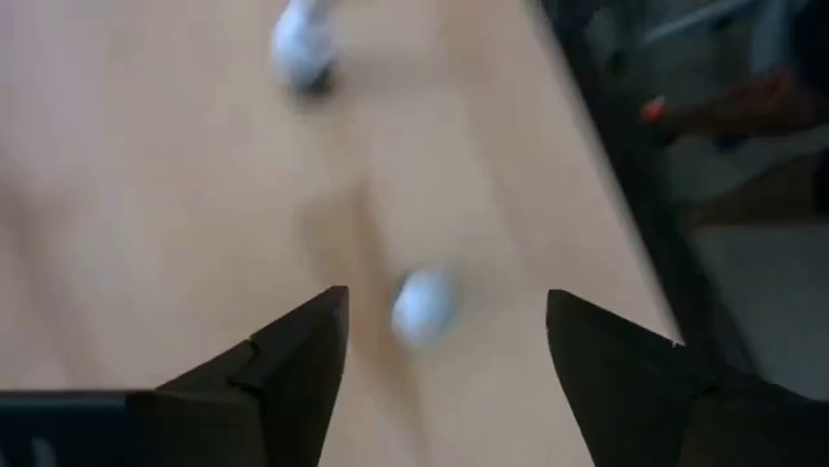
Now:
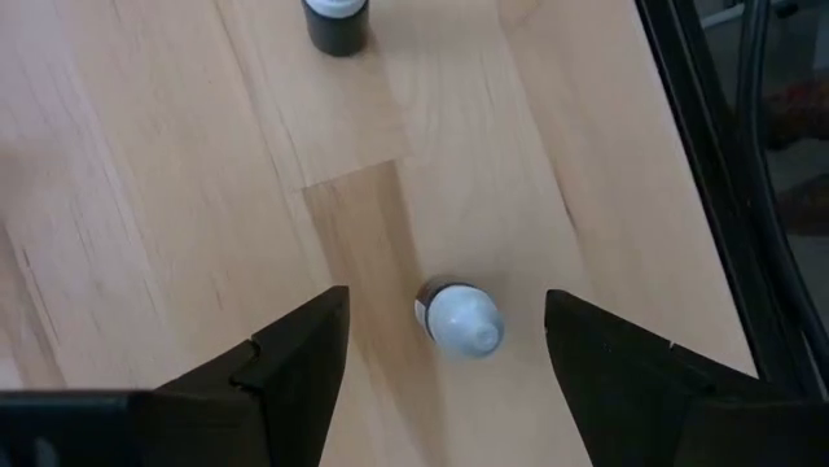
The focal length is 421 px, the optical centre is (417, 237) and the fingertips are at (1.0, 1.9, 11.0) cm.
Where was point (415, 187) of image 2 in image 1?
[382, 204]
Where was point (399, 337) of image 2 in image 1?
[377, 334]
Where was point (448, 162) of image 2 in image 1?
[407, 182]
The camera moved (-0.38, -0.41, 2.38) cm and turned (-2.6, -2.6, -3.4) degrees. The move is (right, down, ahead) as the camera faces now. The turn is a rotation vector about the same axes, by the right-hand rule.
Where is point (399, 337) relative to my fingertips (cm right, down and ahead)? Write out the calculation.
Same point in image 1: (377, 334)
Lens distortion: small
Corrected for the turn = (377, 334) rotated by (2.6, 2.6, 3.4) degrees = (391, 312)
Shift in y = 312 - 337 = -25 px
Pixels from centre = 312 - 237 = 75 px
Depth = (focal length * move down - pixels from centre * move ahead) / shift = (421 * (-0.41) - 75 * 2.38) / (-25) = (-172.61 - 178.5) / (-25) = -351.11 / (-25) = 14.0 cm
Right of the camera = (x - centre x) * depth / focal length = (399 - 417) * 14.0 / 421 = -0.6 cm
Down from the camera = (y - centre y) * depth / focal length = (337 - 237) * 14.0 / 421 = 3.3 cm
From the fingertips = (right, down, depth) - fingertips = (-0.6, 3.3, 14.0) - (1.0, 1.9, 11.0) = (-1.6, 1.4, 3.0) cm
Between the fingers? no
